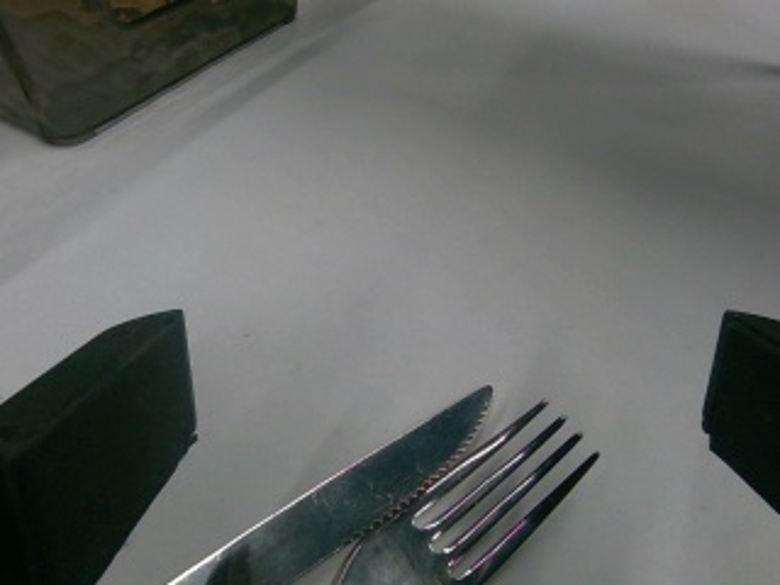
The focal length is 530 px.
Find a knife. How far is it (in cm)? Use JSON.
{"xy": [366, 493], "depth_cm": 12.5}
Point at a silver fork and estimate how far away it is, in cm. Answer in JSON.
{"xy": [400, 554], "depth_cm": 11.9}
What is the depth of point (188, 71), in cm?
22.6
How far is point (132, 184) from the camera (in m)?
0.18
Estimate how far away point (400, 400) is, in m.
0.14
